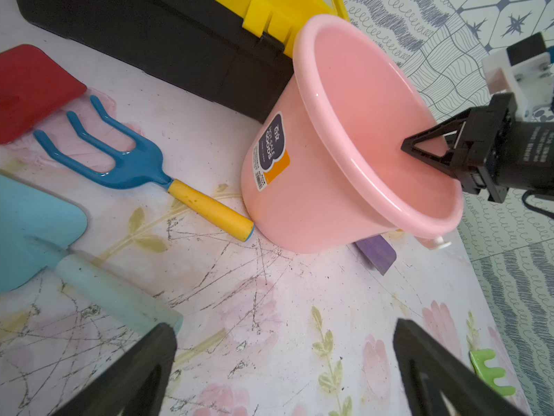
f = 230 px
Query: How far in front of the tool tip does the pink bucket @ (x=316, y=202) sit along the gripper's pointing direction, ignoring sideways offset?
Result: ~4.7 in
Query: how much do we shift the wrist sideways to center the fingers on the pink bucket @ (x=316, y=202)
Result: Right 1.1 in
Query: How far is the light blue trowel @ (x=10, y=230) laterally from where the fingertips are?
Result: Left 8.4 in
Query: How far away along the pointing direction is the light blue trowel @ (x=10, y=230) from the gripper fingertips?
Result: ~3.5 in
